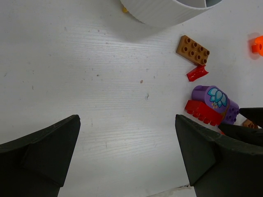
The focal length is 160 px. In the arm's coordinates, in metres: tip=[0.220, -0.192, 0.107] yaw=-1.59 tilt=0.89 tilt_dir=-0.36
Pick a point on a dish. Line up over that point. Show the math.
Dish: at (164, 12)
Going straight down, the gripper lands at: (103, 107)
Gap right in the image: about 0.056 m
Gap up in the image: about 0.114 m
Image right, in the arm's axes = (cos(yaw), sin(yaw)) = (cos(-1.59), sin(-1.59)) = (-0.019, -1.000)
Image up, in the arm's axes = (-sin(yaw), cos(yaw)) = (1.000, -0.019)
Move = gap right * image right + gap up * image up = 0.056 * (-0.019, -1.000) + 0.114 * (1.000, -0.019) = (0.113, -0.058) m
Goal = tip + move = (0.220, -0.192) + (0.113, -0.058) = (0.333, -0.250) m
Distance to move = sqrt(0.113^2 + (-0.058)^2) = 0.127 m
Lined up before moving (within 0.02 m)? 0.127 >= 0.02, so no
